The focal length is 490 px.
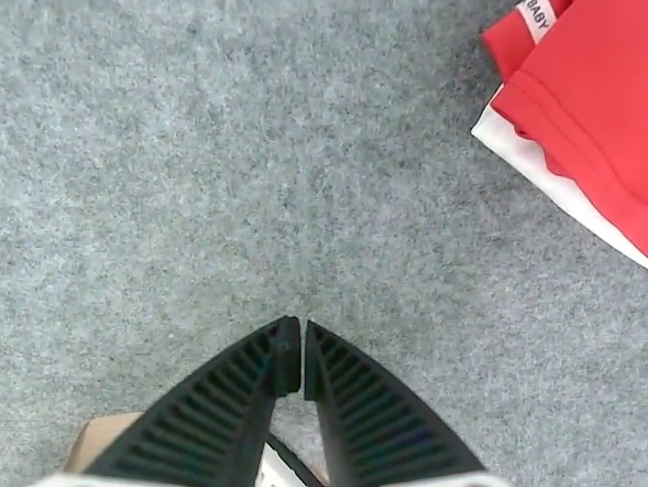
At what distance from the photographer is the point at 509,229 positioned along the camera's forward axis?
23.8cm

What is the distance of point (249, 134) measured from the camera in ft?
0.73

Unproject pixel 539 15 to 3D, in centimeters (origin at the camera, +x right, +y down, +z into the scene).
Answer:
(8.3, -8.7, 19.0)

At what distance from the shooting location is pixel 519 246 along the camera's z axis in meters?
0.24

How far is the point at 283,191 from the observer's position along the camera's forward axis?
230mm

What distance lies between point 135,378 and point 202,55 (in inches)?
6.28

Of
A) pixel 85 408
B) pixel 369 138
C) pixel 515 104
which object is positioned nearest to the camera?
pixel 515 104

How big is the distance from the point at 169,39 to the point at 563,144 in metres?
0.17

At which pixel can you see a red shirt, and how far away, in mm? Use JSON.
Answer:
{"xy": [600, 97], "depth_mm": 189}

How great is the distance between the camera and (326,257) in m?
0.24

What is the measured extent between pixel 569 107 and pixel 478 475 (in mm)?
158

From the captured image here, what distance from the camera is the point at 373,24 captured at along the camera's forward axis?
0.692 ft

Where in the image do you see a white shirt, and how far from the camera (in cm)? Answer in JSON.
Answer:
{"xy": [544, 169], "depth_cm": 21.8}

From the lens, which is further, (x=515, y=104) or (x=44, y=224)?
(x=44, y=224)

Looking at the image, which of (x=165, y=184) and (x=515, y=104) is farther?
(x=165, y=184)

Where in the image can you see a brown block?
[94,445]

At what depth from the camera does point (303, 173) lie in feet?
0.75

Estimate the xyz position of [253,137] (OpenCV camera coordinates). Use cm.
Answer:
(-3.1, -4.7, 22.3)

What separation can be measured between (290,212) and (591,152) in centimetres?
12.8

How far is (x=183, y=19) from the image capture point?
0.686 feet
